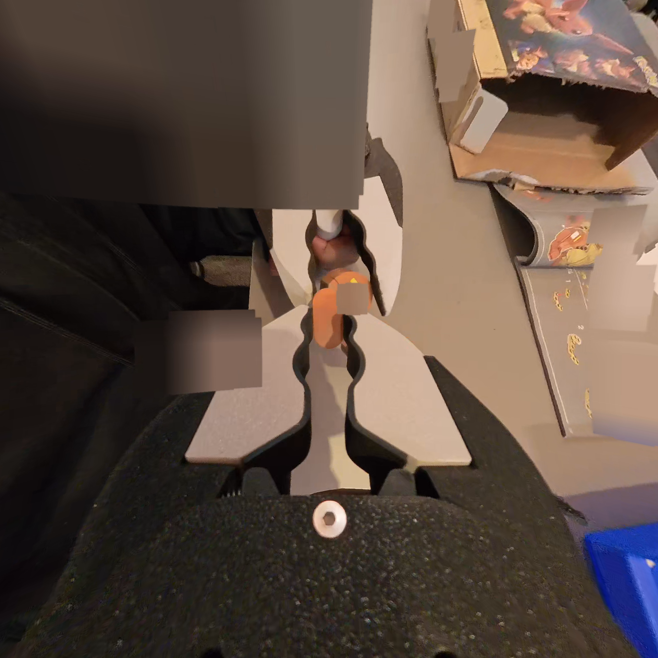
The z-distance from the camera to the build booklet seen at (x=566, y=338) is 29.4 cm.
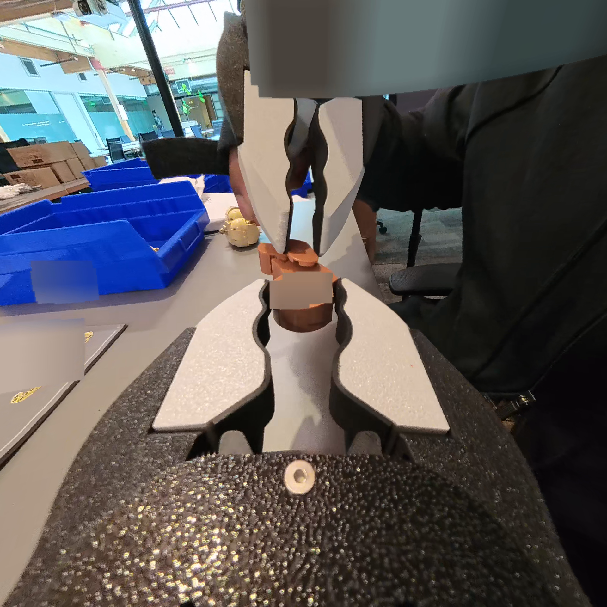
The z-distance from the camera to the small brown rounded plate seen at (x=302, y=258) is 13.7 cm.
